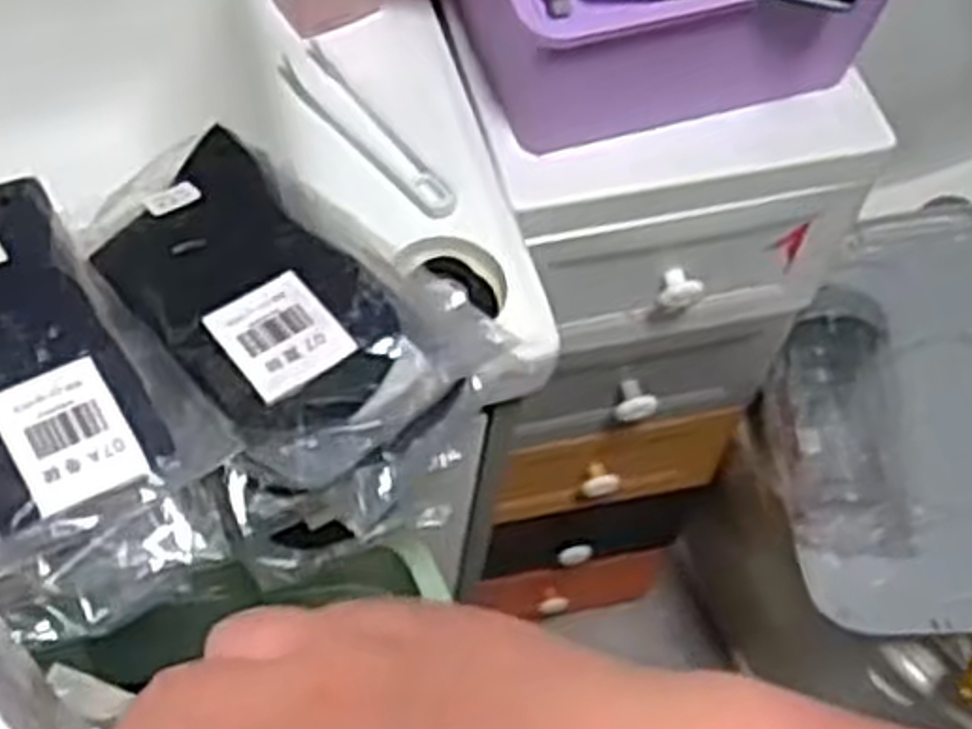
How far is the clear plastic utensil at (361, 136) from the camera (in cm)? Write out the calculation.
Edges: (289, 52), (446, 217)
Physical size ≈ 13.2 cm
Size in pixels = √((446 - 289)² + (217 - 52)²) = 228 px
Focal length ≈ 1270 px
Depth = focal length · physical size / size in pixels = 1270 · 13.2 / 228 = 73.5 cm
